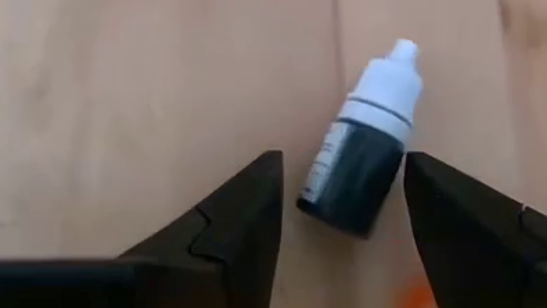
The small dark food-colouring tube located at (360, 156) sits 1.2 centimetres from the gripper's fingertips.
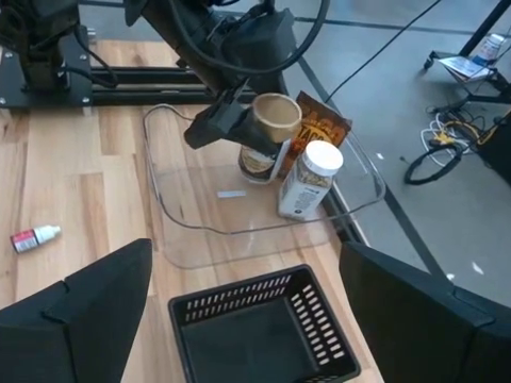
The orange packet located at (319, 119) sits 35.9 centimetres from the gripper's fingertips.
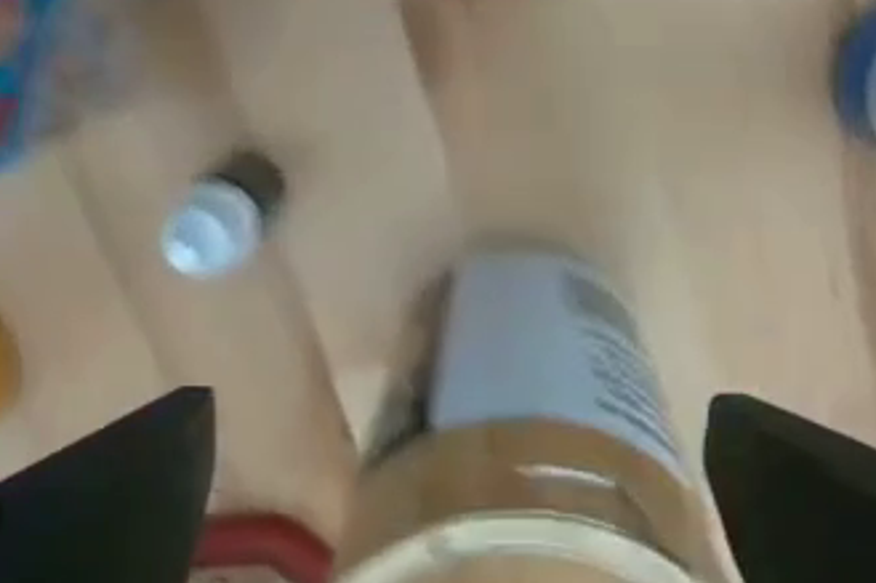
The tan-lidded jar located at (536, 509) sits 1.3 centimetres from the gripper's fingertips.
